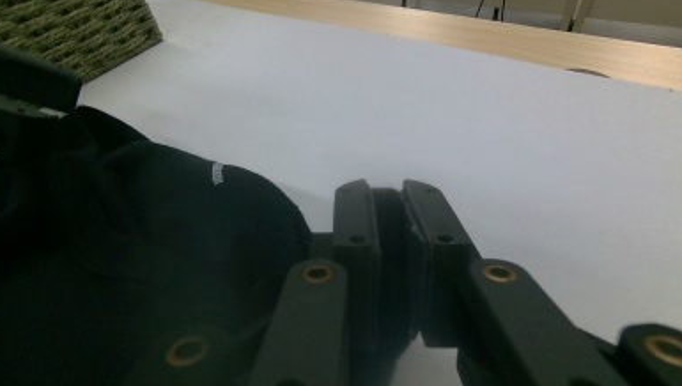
Question: What is the depth value of point (596, 216)? [millimeters] No need to be exact. Don't use digits.
Answer: one hundred eighty millimetres

Question: What distance is point (578, 6) from the camera at? [millimeters] No need to be exact. Don't use digits.
Answer: one thousand one hundred fifty-one millimetres

Question: Would you say point (364, 87) lies more than 150 millimetres from where the camera is? Write 1 for yes and 0 for no.
Answer: 1

Question: distance from camera to point (449, 197)? [millimeters] No need to be exact. Don't use digits.
Answer: one hundred ninety-eight millimetres

